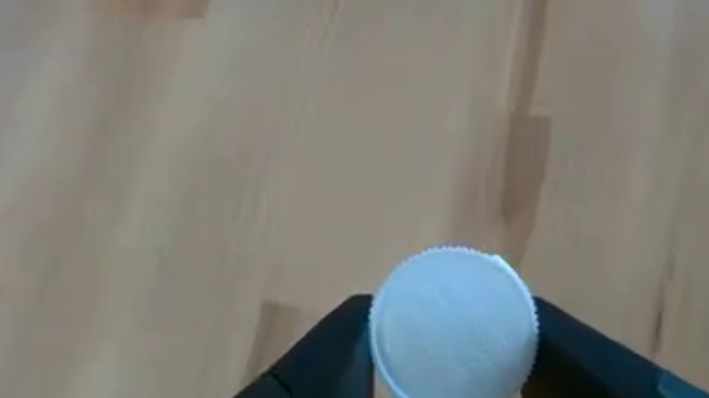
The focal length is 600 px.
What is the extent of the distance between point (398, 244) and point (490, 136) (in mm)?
37

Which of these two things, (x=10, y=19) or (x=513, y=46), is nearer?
(x=513, y=46)

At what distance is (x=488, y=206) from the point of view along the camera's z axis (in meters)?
0.151

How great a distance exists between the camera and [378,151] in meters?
0.162

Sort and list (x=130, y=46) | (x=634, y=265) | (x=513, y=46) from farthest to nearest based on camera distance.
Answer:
1. (x=130, y=46)
2. (x=513, y=46)
3. (x=634, y=265)

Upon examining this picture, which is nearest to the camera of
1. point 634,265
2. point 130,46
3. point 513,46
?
point 634,265

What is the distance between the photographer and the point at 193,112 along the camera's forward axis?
0.178 metres

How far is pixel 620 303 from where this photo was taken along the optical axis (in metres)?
0.137

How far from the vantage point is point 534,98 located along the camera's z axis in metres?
0.156

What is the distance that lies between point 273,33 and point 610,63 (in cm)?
9.5

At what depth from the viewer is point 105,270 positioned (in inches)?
6.68

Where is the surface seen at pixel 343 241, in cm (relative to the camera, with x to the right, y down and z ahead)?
(-0.3, 1.1, 15.7)

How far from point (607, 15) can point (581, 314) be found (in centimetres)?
8.1

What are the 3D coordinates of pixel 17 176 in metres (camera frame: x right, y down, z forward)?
(-0.099, -0.006, 0.185)

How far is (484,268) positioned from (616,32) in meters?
0.102

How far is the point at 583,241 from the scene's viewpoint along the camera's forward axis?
0.143 m

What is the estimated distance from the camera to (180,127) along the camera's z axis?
0.581ft

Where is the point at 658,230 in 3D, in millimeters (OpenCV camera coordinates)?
(74, 8, 140)

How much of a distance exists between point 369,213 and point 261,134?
0.039 meters

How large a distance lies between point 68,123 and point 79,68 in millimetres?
18

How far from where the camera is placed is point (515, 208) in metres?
0.149

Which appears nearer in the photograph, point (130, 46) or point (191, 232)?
point (191, 232)

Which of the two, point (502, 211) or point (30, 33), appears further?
point (30, 33)
